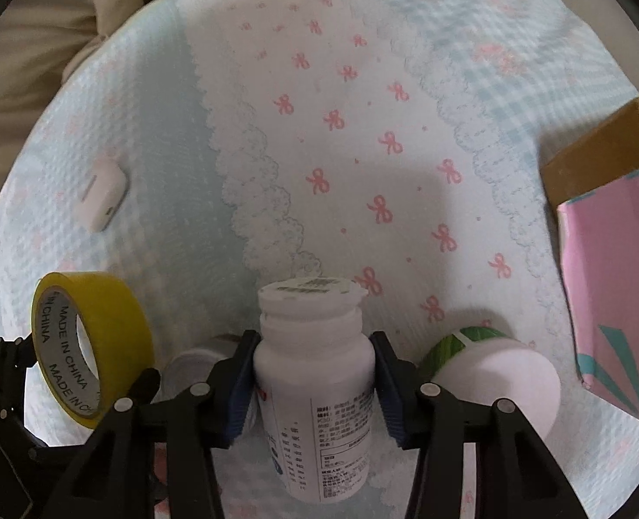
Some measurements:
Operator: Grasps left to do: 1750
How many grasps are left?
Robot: 1750 grasps
Operator: Can you measure the white pill bottle at 317,392 to the point at 129,189 in centimetres?
Robot: about 18.4cm
Operator: How far away does the point at 341,456 sit from the point where this was shot in centimetres?
Robot: about 7.8cm
Operator: Compute the depth of the white pill bottle at 317,392 in camera coordinates. I need it in centimetres.
Robot: about 7.6cm
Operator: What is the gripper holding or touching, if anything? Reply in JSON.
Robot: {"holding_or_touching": "white bottle"}
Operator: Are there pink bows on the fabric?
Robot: Yes, there are pink bows.
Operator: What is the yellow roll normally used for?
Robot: It is normally used for sticking or sealing things together.
